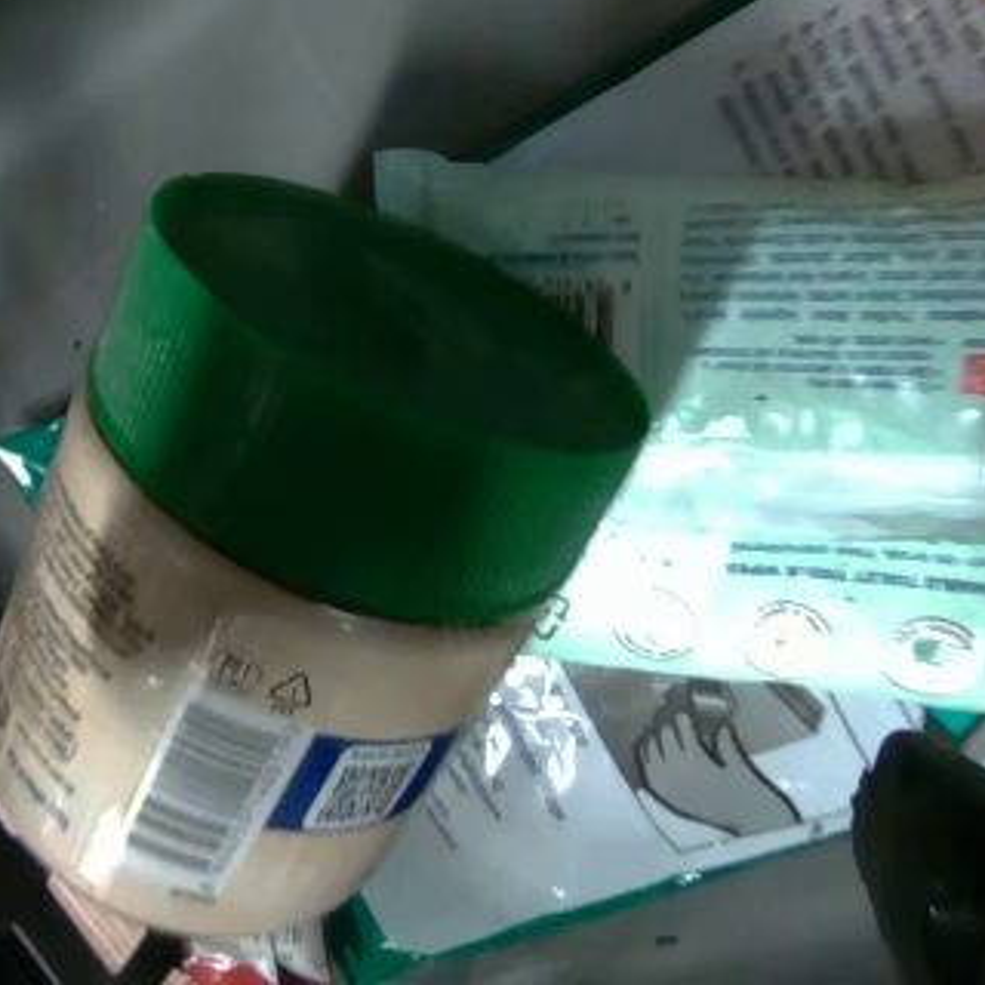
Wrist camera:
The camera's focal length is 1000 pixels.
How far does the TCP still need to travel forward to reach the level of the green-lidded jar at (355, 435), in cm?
1.2 centimeters

